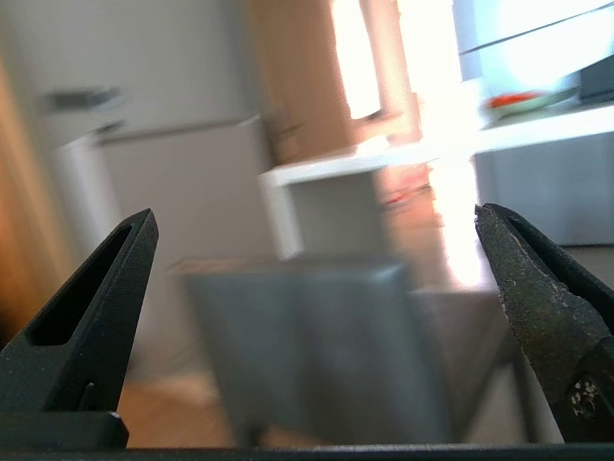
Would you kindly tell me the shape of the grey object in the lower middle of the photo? Roughly rectangular, like a panel.
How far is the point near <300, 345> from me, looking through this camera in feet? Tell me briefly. Depth: 1.6 ft.
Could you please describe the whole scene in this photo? This is a blurry, tilted view of an indoor room, with two dark gripper fingers in sharper focus at the left and right edges. A grey, panel-like object, possibly the back of a seat, stands in the middle in front of a white-edged counter or table. Behind it are pale grey and brown surfaces, and bright light shines in the upper right.
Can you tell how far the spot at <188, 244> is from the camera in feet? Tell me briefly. The depth is 6.8 ft.
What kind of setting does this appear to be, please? It appears to be an indoor room, possibly a kitchen, with a white-edged counter or table.
